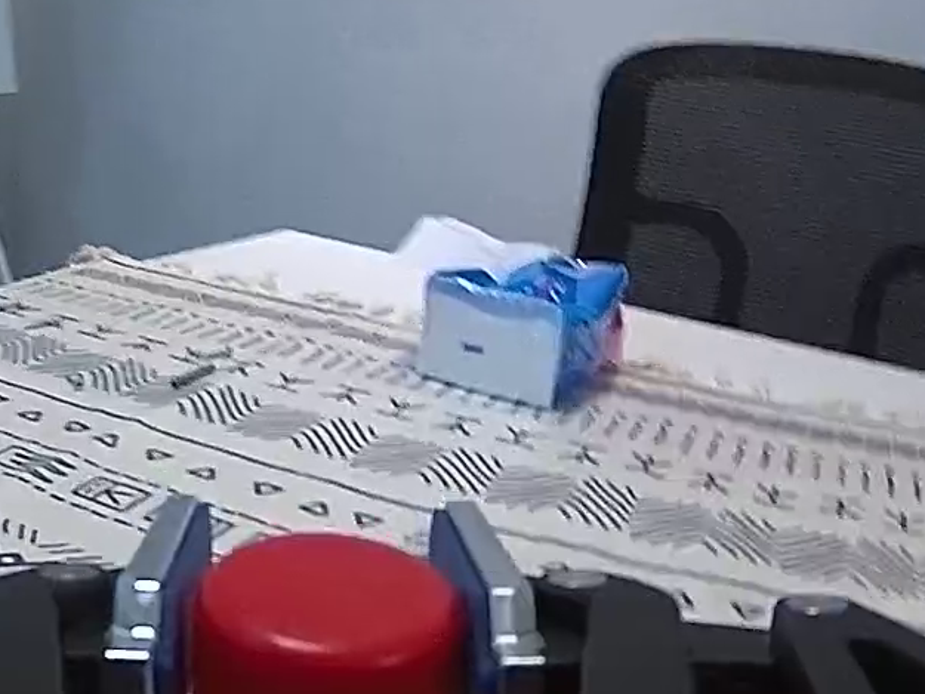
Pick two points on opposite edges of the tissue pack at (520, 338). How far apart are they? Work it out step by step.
True size ~ 9.3 cm
Endpoints: (513, 400), (530, 262)
Size in the image = sqrt((530 - 513)**2 + (400 - 262)**2) = 139 px
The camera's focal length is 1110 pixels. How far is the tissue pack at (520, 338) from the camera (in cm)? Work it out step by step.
Distance from the camera = focal length * true size / size in the image = 1110 * 9.3 / 139 = 74.3 cm
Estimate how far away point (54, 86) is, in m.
2.418
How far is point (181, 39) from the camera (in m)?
2.218
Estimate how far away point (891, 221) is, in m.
0.945
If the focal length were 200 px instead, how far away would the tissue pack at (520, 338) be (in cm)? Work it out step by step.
Distance from the camera = focal length * true size / size in the image = 200 * 9.3 / 139 = 13.4 cm
